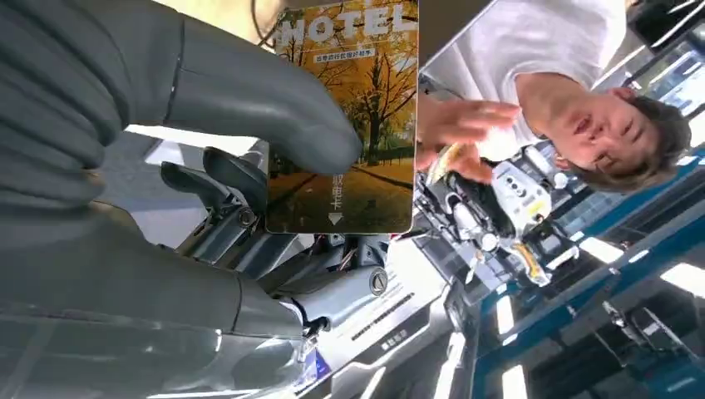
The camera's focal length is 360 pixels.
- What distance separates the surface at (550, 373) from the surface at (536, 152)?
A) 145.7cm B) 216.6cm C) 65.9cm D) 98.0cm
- B) 216.6cm
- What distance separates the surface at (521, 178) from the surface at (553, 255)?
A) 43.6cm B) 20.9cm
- A) 43.6cm
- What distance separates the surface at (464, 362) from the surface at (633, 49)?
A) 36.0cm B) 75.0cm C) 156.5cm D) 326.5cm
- D) 326.5cm
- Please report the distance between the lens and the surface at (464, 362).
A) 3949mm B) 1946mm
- A) 3949mm
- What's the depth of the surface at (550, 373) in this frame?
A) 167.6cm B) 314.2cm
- B) 314.2cm
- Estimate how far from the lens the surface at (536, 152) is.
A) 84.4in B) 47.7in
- A) 84.4in
